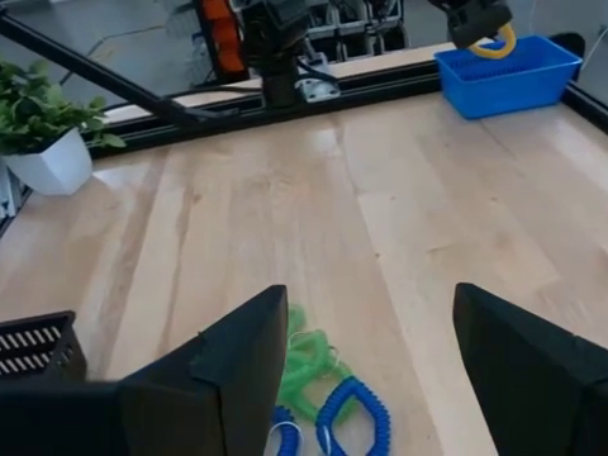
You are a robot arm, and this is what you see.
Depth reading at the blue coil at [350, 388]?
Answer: ~26.9 cm.
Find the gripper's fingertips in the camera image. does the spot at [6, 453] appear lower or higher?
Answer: Lower.
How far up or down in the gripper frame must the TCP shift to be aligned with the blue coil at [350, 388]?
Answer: 13.6 cm down.
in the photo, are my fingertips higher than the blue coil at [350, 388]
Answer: Yes.
